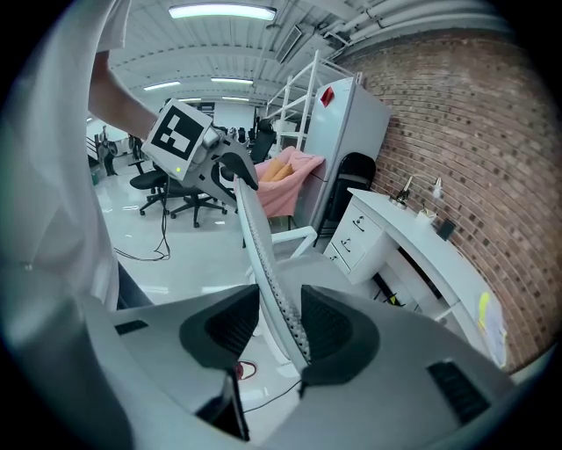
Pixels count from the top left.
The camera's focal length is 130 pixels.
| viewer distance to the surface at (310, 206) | 129 cm |
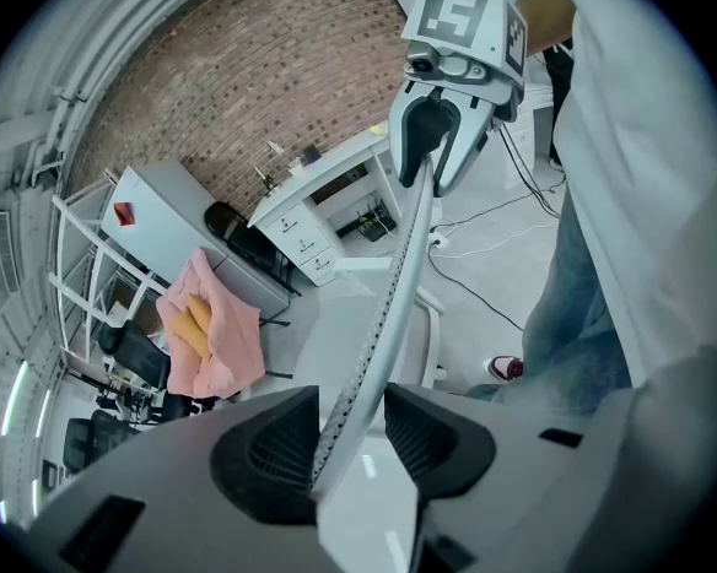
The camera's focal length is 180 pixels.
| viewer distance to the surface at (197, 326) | 93 cm |
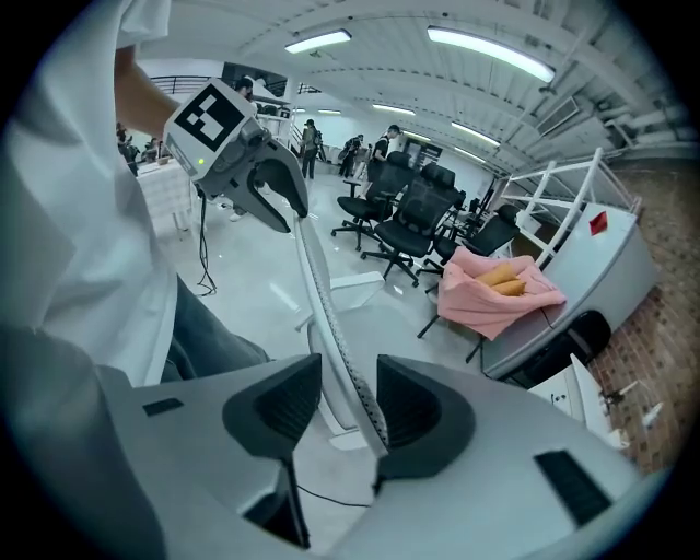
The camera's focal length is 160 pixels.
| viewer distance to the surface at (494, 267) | 114 cm |
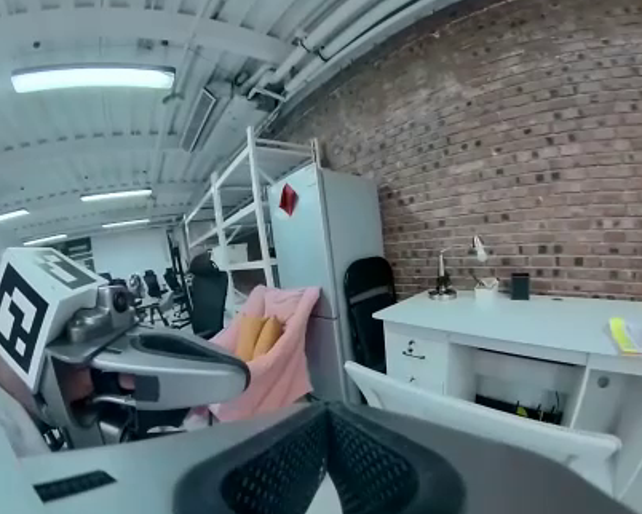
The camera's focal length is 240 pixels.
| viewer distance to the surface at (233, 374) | 15 cm |
